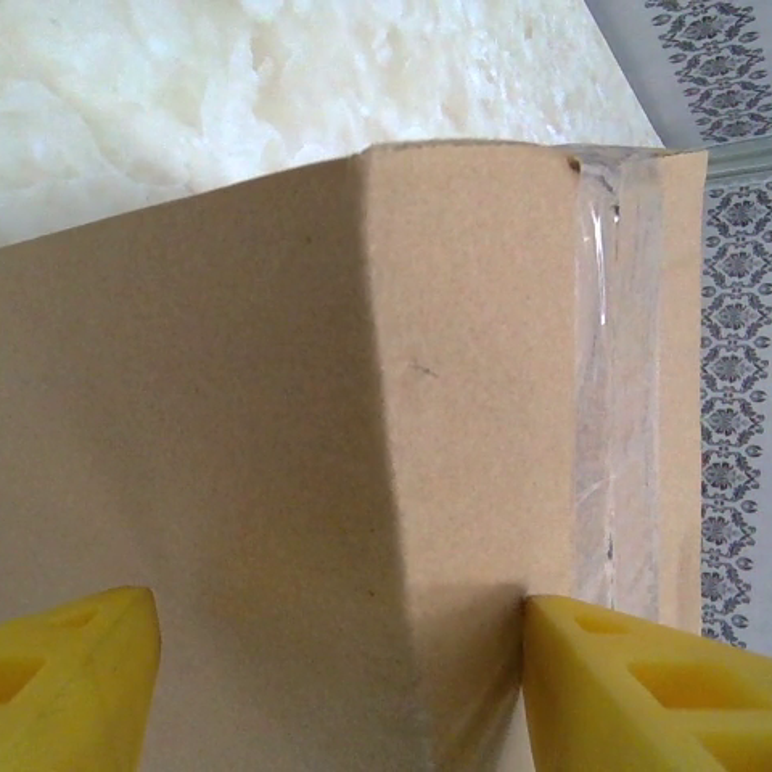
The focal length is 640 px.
The camera sees the taped box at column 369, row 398 at a depth of 6.9 cm.
The side offset from the fingertips to the taped box works out to 0.4 cm right.
